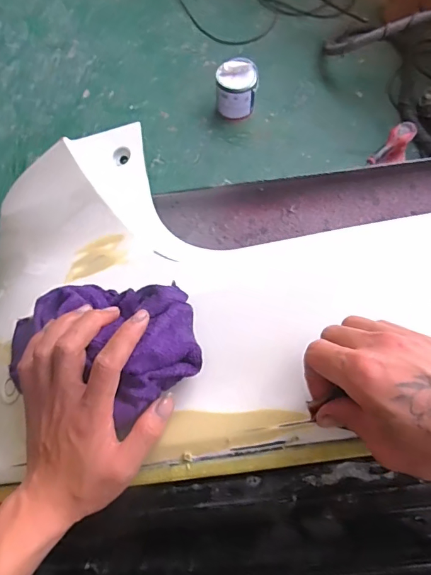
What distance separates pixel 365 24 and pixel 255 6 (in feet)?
1.680

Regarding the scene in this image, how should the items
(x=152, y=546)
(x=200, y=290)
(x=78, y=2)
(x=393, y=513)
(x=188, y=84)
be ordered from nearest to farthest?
(x=393, y=513) → (x=152, y=546) → (x=200, y=290) → (x=188, y=84) → (x=78, y=2)

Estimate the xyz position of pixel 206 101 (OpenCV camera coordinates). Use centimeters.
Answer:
(-3.6, -78.7, 186.3)

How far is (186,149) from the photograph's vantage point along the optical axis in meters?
1.679

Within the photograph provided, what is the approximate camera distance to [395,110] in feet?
5.685

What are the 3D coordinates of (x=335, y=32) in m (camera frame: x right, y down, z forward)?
(0.542, -1.151, 1.992)

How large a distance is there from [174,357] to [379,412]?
158mm

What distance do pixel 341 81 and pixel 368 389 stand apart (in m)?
1.858

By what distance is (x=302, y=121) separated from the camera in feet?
5.744

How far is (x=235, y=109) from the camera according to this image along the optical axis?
1.732 m

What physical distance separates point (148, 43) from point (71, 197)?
170.8 centimetres

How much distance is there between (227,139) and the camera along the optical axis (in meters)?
1.775

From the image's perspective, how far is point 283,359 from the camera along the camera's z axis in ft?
1.200

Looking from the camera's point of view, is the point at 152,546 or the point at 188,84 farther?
the point at 188,84

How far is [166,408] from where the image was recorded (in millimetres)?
346

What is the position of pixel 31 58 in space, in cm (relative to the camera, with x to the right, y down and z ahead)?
(-83.5, -103.5, 199.8)

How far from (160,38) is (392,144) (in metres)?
1.150

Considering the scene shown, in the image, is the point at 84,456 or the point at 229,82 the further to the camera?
the point at 229,82

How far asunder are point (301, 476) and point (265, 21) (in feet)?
7.222

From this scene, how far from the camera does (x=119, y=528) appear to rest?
1.136 feet

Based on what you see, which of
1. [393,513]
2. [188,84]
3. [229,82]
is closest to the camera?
[393,513]

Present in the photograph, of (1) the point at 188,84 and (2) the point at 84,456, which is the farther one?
(1) the point at 188,84

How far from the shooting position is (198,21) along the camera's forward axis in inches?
78.51
